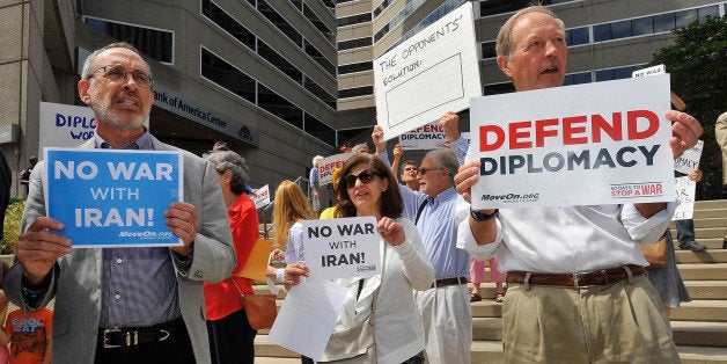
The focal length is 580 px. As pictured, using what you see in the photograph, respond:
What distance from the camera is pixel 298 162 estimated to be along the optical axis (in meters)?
39.1

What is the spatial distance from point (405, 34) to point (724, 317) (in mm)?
43251

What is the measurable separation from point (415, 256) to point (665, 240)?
9.11ft

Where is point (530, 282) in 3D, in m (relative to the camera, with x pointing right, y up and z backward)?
(0.70, -0.42, -2.44)

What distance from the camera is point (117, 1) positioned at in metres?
24.7

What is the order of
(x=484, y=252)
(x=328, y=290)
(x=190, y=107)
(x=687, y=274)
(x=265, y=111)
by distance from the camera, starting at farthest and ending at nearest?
1. (x=265, y=111)
2. (x=190, y=107)
3. (x=687, y=274)
4. (x=328, y=290)
5. (x=484, y=252)

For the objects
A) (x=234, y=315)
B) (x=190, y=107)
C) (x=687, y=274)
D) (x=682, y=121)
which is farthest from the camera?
(x=190, y=107)

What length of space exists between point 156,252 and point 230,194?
2.12m

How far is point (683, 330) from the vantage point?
224 inches

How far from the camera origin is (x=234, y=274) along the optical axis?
4074 mm

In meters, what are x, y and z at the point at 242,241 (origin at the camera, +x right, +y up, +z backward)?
(-0.88, -0.44, -4.26)

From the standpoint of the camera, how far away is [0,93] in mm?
14117

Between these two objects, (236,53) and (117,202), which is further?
(236,53)

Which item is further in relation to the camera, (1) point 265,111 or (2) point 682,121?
(1) point 265,111

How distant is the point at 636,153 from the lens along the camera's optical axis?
219 cm

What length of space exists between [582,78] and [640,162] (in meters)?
38.2

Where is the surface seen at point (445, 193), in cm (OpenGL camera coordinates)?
(74, -10, -527)

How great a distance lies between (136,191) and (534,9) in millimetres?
1855

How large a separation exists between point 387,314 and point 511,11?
128 feet

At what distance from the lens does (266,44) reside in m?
35.3

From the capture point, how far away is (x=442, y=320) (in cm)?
472

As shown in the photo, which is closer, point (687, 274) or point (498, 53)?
point (498, 53)

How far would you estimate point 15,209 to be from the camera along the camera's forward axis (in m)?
8.86
